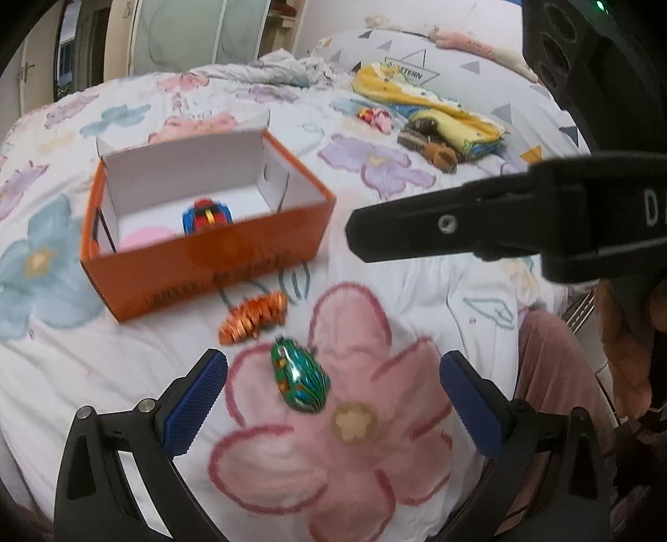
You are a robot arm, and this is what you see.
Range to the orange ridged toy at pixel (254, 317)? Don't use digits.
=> twenty-one centimetres
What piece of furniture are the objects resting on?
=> Bed
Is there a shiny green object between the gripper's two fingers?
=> Yes, a shiny green patterned object lies between them.
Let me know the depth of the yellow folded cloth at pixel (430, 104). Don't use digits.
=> sixty-eight centimetres
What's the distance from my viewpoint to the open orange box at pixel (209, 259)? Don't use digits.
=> nineteen centimetres
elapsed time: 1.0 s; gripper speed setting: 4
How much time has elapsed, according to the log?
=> The elapsed time is 1.0 s.
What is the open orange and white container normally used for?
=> Holding or storing things
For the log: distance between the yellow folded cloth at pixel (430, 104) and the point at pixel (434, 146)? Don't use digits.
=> twenty-five centimetres
